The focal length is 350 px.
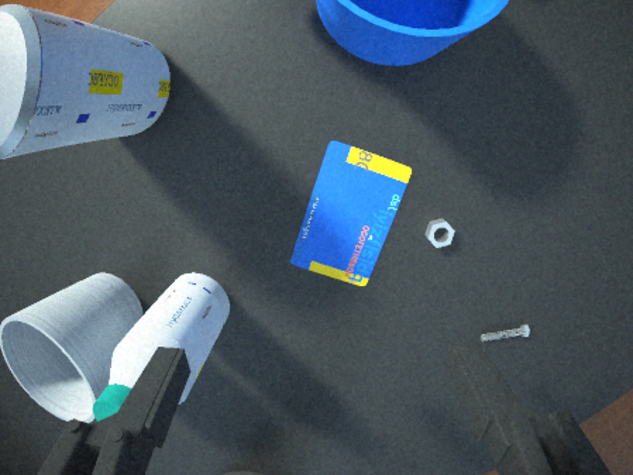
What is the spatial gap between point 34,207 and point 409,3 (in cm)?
32.5

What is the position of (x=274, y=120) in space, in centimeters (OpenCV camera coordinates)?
(-2.6, -7.1, 20.7)

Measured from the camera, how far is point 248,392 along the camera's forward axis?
10.99 inches

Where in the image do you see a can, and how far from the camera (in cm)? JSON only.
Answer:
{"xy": [55, 83], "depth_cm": 10.0}

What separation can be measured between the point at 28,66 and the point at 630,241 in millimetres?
395

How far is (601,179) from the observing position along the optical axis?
7.95 inches

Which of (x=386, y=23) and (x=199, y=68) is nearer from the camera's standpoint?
(x=386, y=23)

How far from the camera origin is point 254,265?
0.784ft

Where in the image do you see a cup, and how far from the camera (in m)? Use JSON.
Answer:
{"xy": [81, 336], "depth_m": 0.176}

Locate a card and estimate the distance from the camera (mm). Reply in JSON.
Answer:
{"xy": [350, 213], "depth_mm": 222}

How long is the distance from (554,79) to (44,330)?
0.35 meters

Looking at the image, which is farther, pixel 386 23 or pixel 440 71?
pixel 440 71

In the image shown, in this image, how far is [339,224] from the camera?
225 millimetres

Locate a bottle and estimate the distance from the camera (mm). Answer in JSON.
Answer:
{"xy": [171, 326], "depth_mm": 182}

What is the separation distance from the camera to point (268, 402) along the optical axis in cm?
28.2

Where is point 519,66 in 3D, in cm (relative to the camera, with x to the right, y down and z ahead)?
(13.1, -11.0, 18.4)

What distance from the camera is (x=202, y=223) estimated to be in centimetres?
23.1

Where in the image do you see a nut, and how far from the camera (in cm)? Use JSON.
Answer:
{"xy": [444, 237], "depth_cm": 22.0}

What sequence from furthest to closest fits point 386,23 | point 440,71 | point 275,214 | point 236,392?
point 236,392, point 275,214, point 440,71, point 386,23

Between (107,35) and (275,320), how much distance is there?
8.36 inches

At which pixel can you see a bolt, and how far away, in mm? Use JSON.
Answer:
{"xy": [506, 333], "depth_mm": 240}

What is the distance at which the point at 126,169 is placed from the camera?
22.2cm

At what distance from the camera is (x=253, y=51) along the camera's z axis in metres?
0.19
